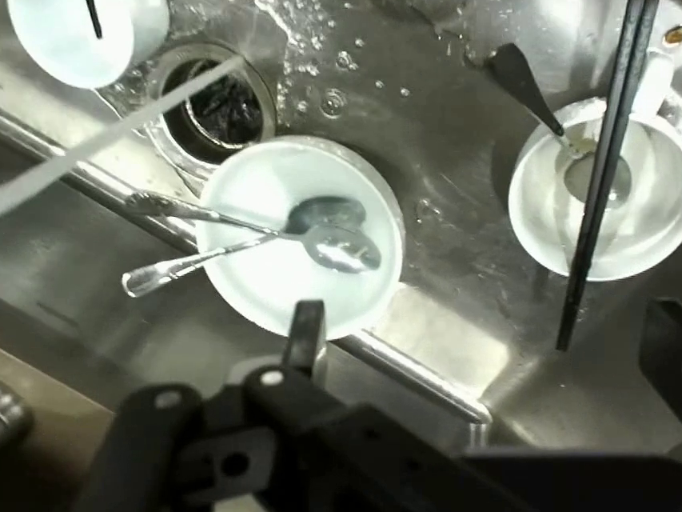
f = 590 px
Judging by depth only, is the spot at (392, 496) nearer to the viewer than the spot at (63, 108)? True or false? -> True.
Quick check: how far is the spot at (268, 342) from the sink at (455, 249)? No need to be exact. -> About 19 cm.
what depth is the sink at (455, 249) at
No need to be exact. -> About 48 cm.
Tell me which of the spot at (439, 352) and the spot at (608, 313) sits nearer to the lens. -> The spot at (608, 313).
How far is it from the spot at (392, 496) over to the spot at (419, 352)? No need to be exact. -> About 47 cm.
Please tell me the depth of the spot at (9, 124) as seen from the camera. No need to be exact. -> About 54 cm.
camera to the spot at (268, 342) distance pls
No need to be exact. -> About 53 cm.
